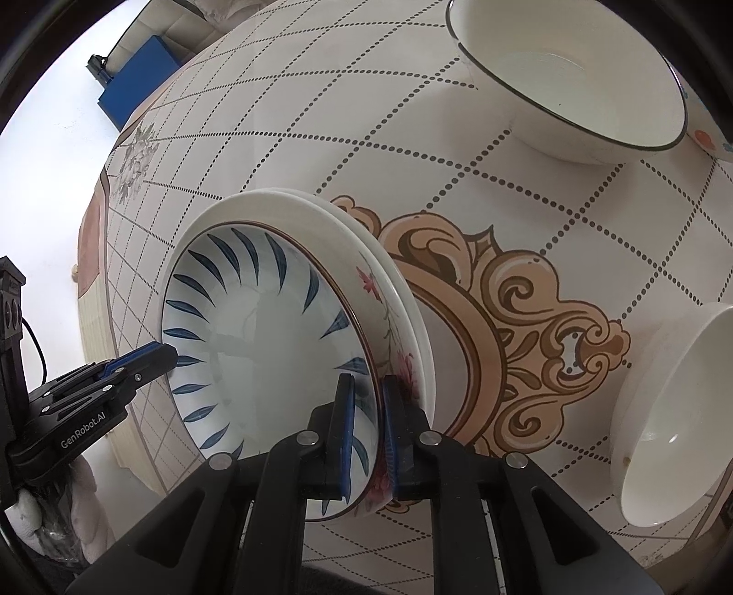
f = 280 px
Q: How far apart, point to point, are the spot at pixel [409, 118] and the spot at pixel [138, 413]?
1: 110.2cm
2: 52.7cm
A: 2: 52.7cm
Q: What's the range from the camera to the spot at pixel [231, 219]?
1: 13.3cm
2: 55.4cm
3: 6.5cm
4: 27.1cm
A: 1: 13.3cm
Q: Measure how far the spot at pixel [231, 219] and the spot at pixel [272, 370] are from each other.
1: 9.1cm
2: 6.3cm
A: 1: 9.1cm
